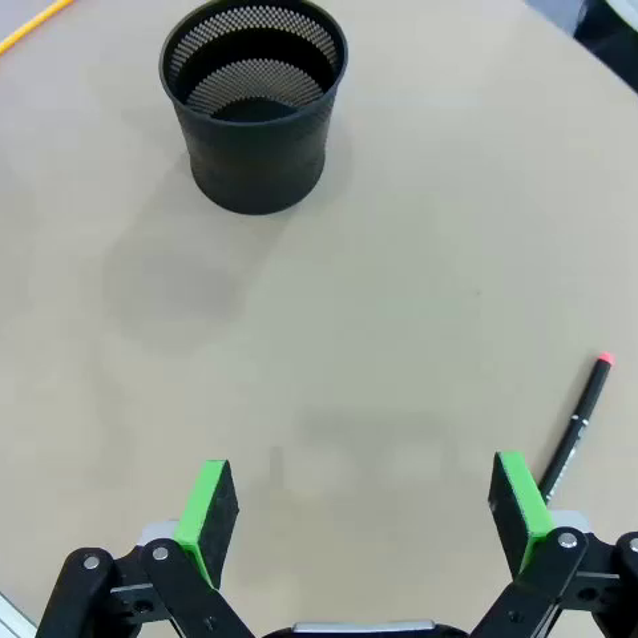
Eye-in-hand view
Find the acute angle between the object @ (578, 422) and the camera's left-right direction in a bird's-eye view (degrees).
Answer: 56 degrees
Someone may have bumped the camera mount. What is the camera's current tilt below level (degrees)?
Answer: 79 degrees
